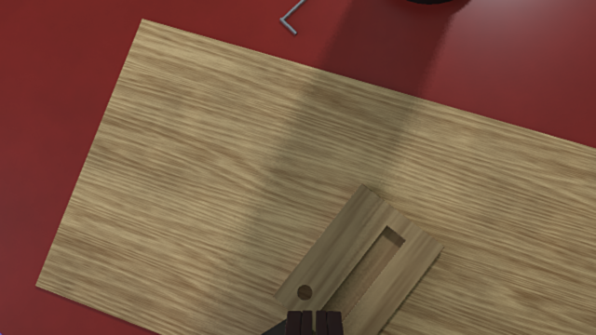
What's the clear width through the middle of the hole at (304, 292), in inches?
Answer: 0.4 inches
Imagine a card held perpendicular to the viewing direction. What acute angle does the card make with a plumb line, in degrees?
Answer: 78°
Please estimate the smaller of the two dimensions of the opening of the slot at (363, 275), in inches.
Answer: 0.6 inches
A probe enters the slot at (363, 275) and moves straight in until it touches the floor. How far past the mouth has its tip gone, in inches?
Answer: 0.3 inches
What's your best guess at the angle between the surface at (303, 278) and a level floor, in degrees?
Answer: 0°
